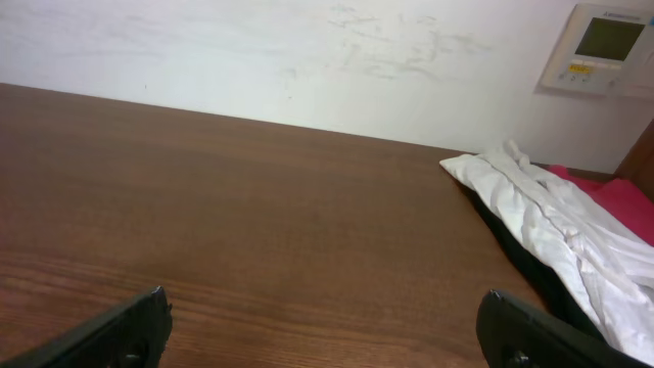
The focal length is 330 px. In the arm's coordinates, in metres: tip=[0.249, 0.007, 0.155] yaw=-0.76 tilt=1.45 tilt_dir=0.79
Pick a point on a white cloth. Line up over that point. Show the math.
White cloth: pixel (566, 230)
Going straight down, the gripper lands: below the image
Error right in the image ≈ 0.292 m
Error up in the image ≈ 0.227 m
Image right, in the arm's axes = (cos(yaw), sin(yaw)) = (cos(-0.76), sin(-0.76)) = (0.725, -0.689)
Image up, in the arm's axes = (-sin(yaw), cos(yaw)) = (0.689, 0.725)
Move = error right × image right + error up × image up = 0.292 × (0.725, -0.689) + 0.227 × (0.689, 0.725) = (0.368, -0.037) m
Goal = tip + move = (0.249, 0.007) + (0.368, -0.037) = (0.617, -0.030) m
Length of the move = √(0.368² + (-0.037)²) = 0.370 m
Lined up to begin with (within 0.02 m)? 0.370 ≥ 0.02, so no
